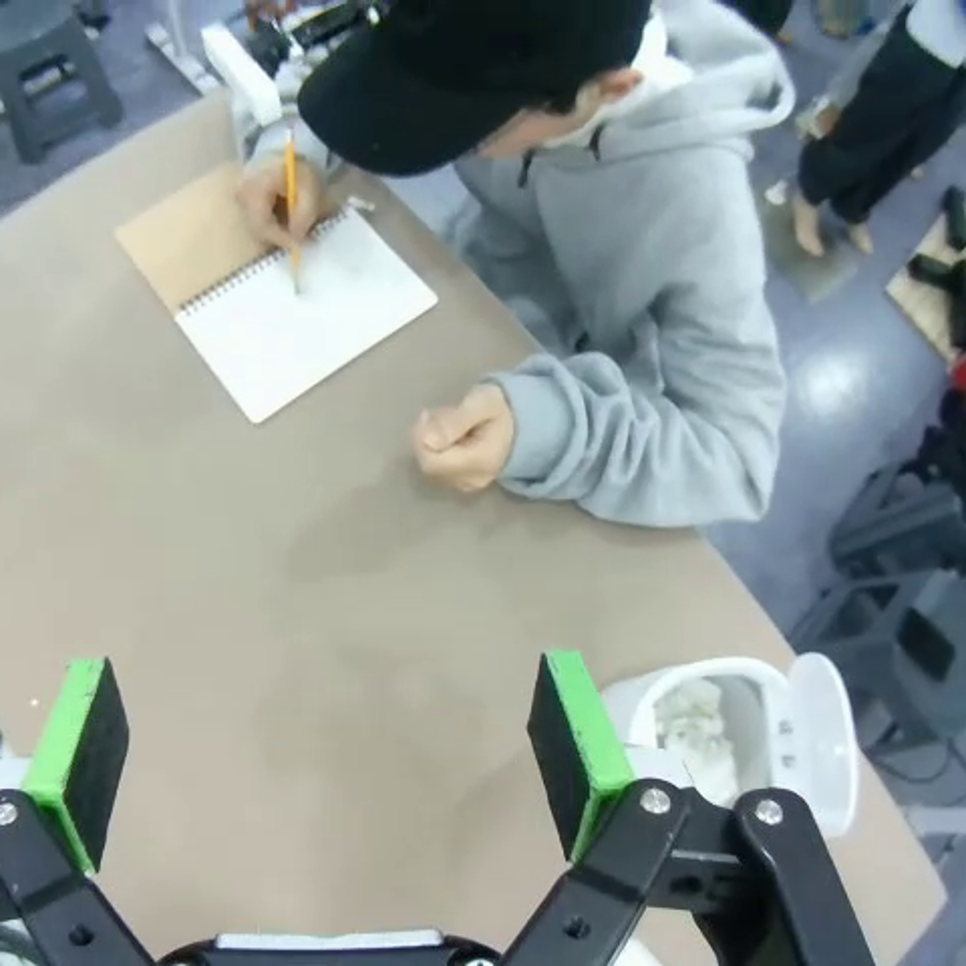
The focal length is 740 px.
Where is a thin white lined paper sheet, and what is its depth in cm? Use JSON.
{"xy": [272, 343], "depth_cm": 65.5}
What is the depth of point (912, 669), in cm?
103.8
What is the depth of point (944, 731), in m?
1.00
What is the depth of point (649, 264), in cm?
57.6
